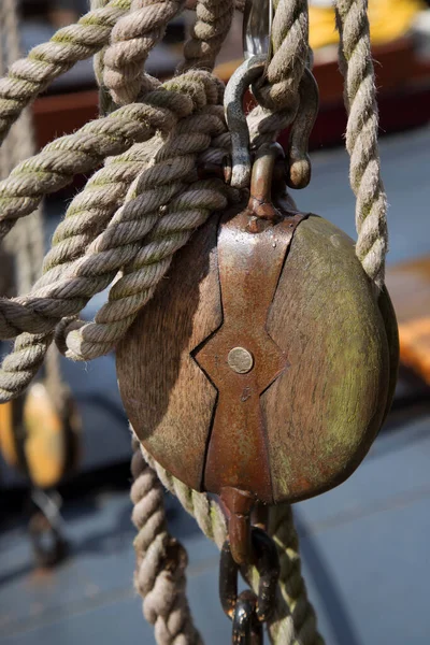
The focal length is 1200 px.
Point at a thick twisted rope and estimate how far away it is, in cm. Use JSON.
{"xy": [158, 559], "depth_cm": 80.7}
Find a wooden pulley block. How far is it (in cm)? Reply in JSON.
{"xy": [262, 356], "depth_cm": 68.8}
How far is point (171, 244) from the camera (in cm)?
69.0
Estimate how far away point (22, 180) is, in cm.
67.6
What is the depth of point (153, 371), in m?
0.709
